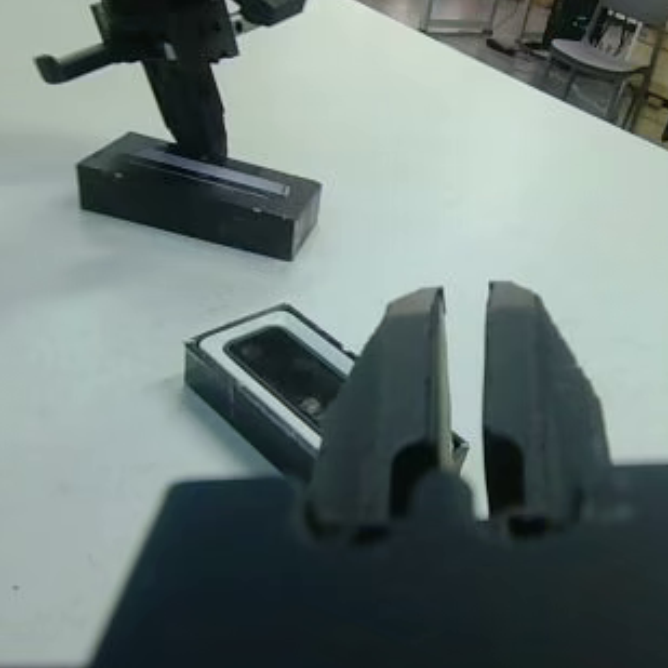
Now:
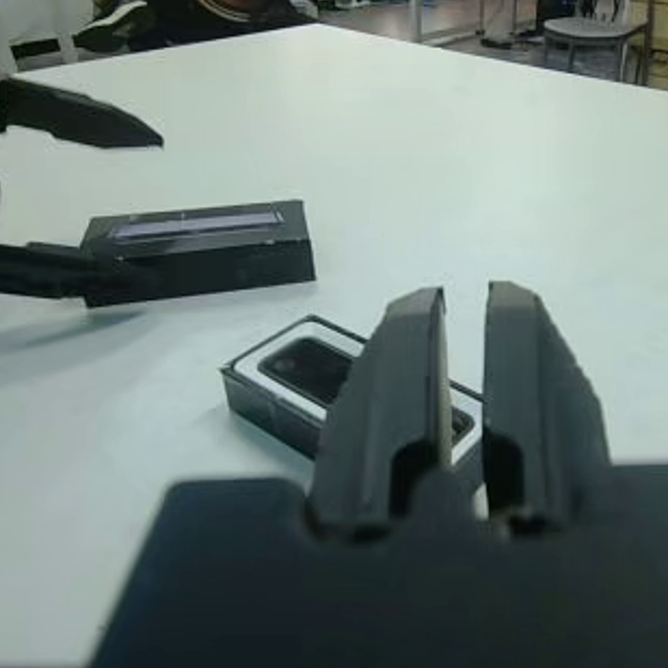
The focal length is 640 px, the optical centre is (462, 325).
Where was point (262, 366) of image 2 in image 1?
[228, 348]
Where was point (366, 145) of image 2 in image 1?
[363, 132]
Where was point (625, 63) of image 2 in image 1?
[620, 99]
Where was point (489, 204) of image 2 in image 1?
[475, 221]
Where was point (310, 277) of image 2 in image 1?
[287, 257]
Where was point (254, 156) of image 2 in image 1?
[248, 116]
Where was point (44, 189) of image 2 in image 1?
[22, 100]
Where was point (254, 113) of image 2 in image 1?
[255, 69]
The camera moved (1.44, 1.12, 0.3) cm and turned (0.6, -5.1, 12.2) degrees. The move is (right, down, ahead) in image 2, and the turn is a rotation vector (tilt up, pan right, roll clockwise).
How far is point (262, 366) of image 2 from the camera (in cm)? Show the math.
In image 1: (228, 348)
Lens distortion: small
Corrected for the turn = (228, 348) rotated by (-0.6, 5.1, -12.2) degrees = (301, 396)
Shift in x = 301 - 262 = 39 px
Pixels from centre = 301 - 462 = -161 px
Depth = (focal length × move right - pixels from centre × move ahead) / shift = (640 × 1.44 - (-161) × 0.3) / 39 = (921.6 - (-48.3)) / 39 = 969.9 / 39 = 24.9 cm
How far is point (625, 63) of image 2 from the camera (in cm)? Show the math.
In image 1: (620, 99)
Lens distortion: small
Corrected for the turn = (620, 99) rotated by (-0.6, 5.1, -12.2) degrees = (628, 67)
Shift in y = 67 - 63 = 4 px, too small to triangulate
Estimated depth ≈ 291.8 cm
